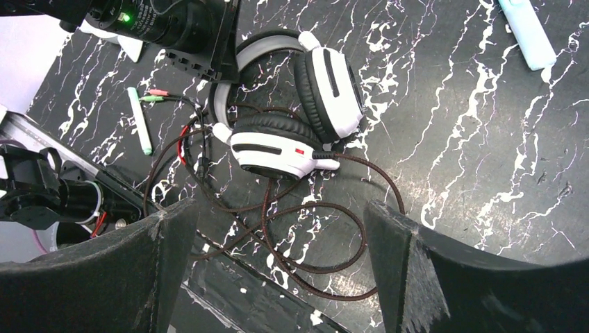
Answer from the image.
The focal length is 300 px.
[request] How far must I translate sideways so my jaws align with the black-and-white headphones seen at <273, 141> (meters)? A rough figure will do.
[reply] 0.01 m to the left
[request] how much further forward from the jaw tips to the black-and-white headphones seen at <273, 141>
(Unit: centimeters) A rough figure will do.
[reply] approx. 13 cm
